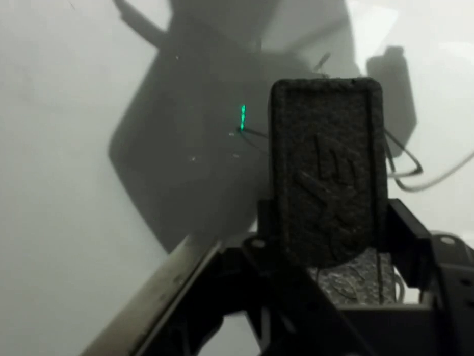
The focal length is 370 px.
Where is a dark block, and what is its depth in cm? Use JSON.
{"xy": [328, 153], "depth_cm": 15.9}
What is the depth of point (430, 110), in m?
0.228
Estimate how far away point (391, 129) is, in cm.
22.9
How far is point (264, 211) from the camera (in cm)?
14.9
